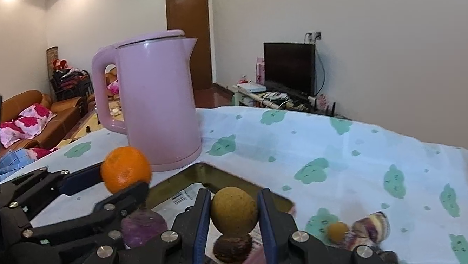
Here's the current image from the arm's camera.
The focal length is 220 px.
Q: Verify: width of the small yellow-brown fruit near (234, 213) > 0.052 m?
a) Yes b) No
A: b
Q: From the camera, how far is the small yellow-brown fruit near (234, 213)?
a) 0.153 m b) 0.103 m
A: b
